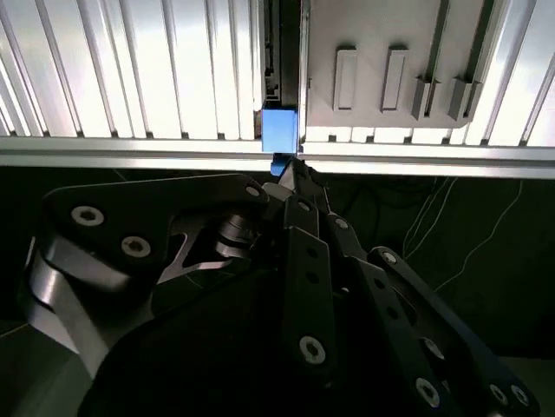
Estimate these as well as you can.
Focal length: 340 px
Which would the camera see as farther away: point (418,89) or point (25,113)?
Point (25,113)
Which would the camera see as farther away: point (215,111) or point (356,205)?
Point (356,205)
Please determine how far apart point (485,32) and point (356,205) are. Use centimeters. A rough figure will do. Write numbers in words.
One hundred nine centimetres
What's the depth to point (532,93), in centimeters? A rough figure will do. Write numbers in words.
Thirty-three centimetres
What's the range from the camera to point (485,32), in centimeters? A rough figure will do. Write numbers in words.
Twenty-nine centimetres
